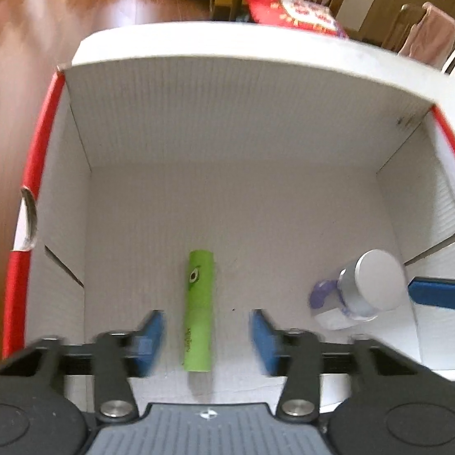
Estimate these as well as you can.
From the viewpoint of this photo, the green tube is 19.2 cm away.
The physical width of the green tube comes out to 1.8 cm.
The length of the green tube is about 8.0 cm.
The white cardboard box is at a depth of 22.0 cm.
